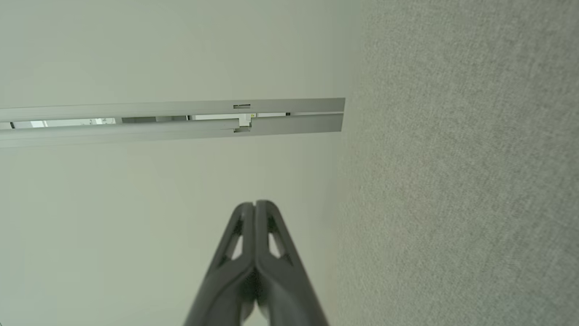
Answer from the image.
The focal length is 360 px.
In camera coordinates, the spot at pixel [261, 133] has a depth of 796 mm.
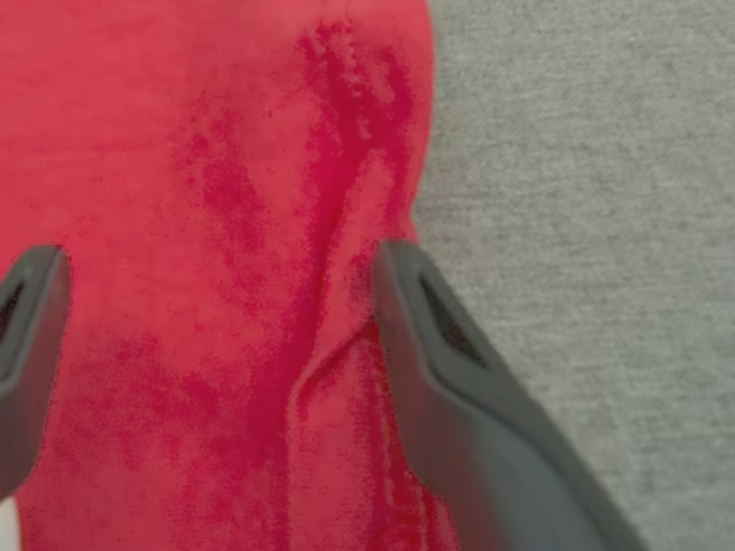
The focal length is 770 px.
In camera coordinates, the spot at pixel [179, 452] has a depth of 105 mm.
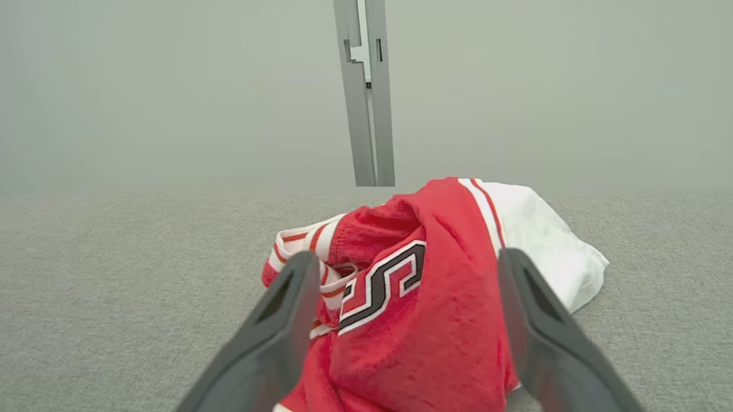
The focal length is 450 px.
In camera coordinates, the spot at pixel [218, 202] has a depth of 519 mm.
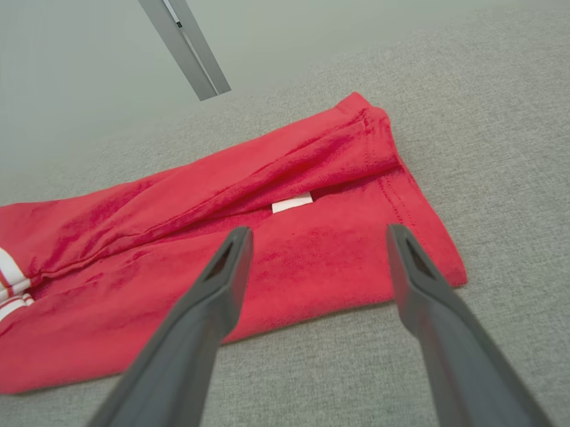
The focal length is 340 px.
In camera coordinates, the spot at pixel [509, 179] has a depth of 184 mm.
